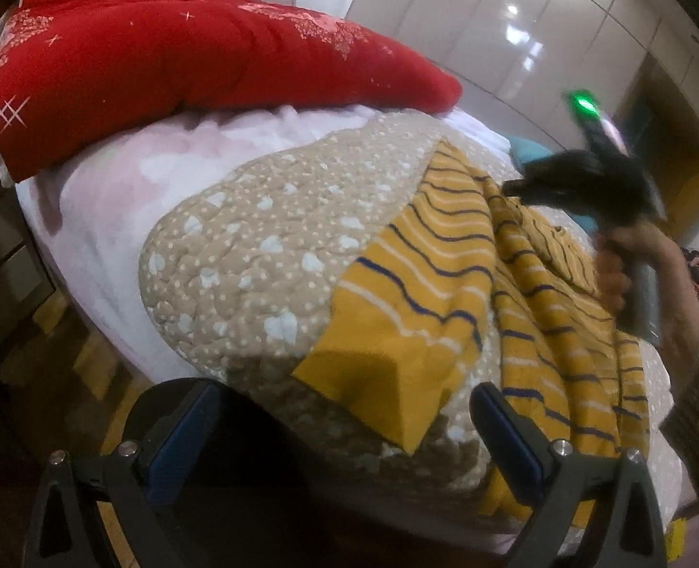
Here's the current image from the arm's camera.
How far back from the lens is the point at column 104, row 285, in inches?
It's 7.1in away.

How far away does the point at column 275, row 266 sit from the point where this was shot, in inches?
Roughly 6.3in from the viewpoint.

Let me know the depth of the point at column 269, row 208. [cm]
Depth: 18.9cm.

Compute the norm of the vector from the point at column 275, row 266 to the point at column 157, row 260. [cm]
The distance is about 7.5cm.

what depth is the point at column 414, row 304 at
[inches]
It's 6.7in away.

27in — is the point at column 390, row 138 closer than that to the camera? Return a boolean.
true

